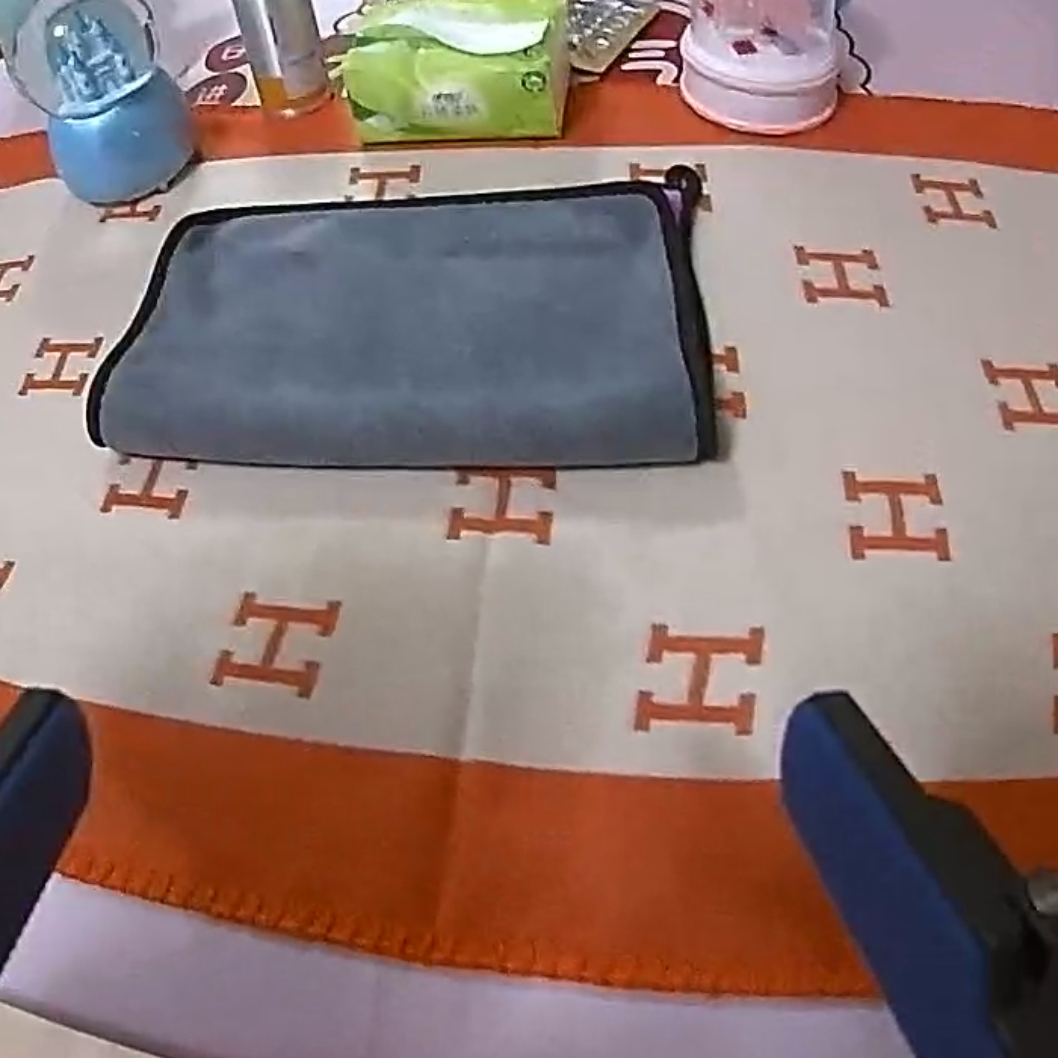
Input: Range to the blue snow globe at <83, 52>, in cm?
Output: 53.9 cm
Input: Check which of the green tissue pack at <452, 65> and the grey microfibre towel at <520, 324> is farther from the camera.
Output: the green tissue pack
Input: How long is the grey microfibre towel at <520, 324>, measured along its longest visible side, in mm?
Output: 302 mm
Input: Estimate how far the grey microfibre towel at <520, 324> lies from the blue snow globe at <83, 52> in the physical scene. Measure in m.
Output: 0.346 m
